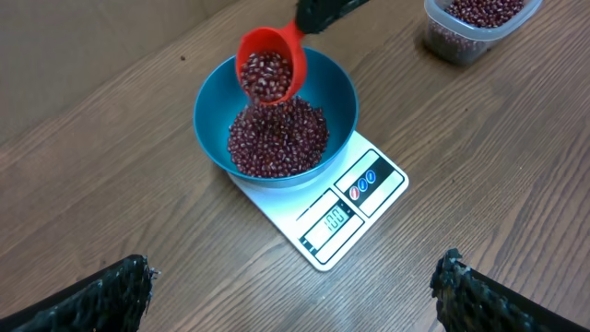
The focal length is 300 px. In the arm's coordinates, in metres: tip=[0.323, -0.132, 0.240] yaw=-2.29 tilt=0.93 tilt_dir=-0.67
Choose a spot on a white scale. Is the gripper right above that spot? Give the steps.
White scale: pixel (323, 211)
Spot straight below the gripper: (310, 304)
Gap right in the image ~ 0.016 m
Gap up in the image ~ 0.095 m
Image right, in the arm's axes = (cos(yaw), sin(yaw)) = (cos(-2.29), sin(-2.29)) = (-0.659, -0.752)
Image up, in the arm's axes = (-sin(yaw), cos(yaw)) = (0.752, -0.659)
Move = gap right * image right + gap up * image up = 0.016 * (-0.659, -0.752) + 0.095 * (0.752, -0.659) = (0.061, -0.075) m
Goal = tip + move = (0.323, -0.132) + (0.061, -0.075) = (0.384, -0.207) m
Length of the move = sqrt(0.061**2 + (-0.075)**2) = 0.097 m
Lined up (within 0.02 m)? 0.097 >= 0.02, so no
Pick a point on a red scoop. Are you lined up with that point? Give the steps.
Red scoop: pixel (279, 41)
Spot straight below the gripper: (310, 304)
Gap right in the image ~ -0.019 m
Gap up in the image ~ 0.187 m
Image right, in the arm's axes = (cos(yaw), sin(yaw)) = (cos(-2.29), sin(-2.29)) = (-0.659, -0.752)
Image up, in the arm's axes = (-sin(yaw), cos(yaw)) = (0.752, -0.659)
Move = gap right * image right + gap up * image up = -0.019 * (-0.659, -0.752) + 0.187 * (0.752, -0.659) = (0.153, -0.109) m
Goal = tip + move = (0.323, -0.132) + (0.153, -0.109) = (0.476, -0.241) m
Length of the move = sqrt(0.153**2 + (-0.109)**2) = 0.188 m
Lined up (within 0.02 m)? 0.188 >= 0.02, so no
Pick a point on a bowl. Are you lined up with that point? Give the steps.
Bowl: pixel (328, 91)
Spot straight below the gripper: (310, 304)
Gap right in the image ~ 0.026 m
Gap up in the image ~ 0.224 m
Image right, in the arm's axes = (cos(yaw), sin(yaw)) = (cos(-2.29), sin(-2.29)) = (-0.659, -0.752)
Image up, in the arm's axes = (-sin(yaw), cos(yaw)) = (0.752, -0.659)
Move = gap right * image right + gap up * image up = 0.026 * (-0.659, -0.752) + 0.224 * (0.752, -0.659) = (0.151, -0.167) m
Goal = tip + move = (0.323, -0.132) + (0.151, -0.167) = (0.474, -0.299) m
Length of the move = sqrt(0.151**2 + (-0.167)**2) = 0.225 m
Lined up (within 0.02 m)? 0.225 >= 0.02, so no
